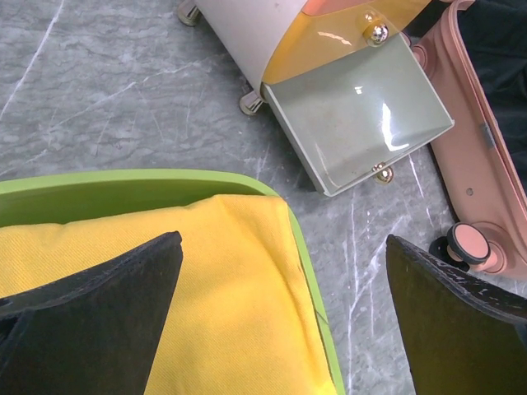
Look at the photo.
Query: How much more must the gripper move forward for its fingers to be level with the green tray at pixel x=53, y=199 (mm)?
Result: Approximately 66 millimetres.
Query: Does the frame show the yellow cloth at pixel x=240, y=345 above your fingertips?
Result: No.
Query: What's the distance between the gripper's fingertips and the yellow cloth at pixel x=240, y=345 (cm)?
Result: Approximately 13.2 centimetres.
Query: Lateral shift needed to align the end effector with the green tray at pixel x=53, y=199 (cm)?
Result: Left: 15.6 centimetres.
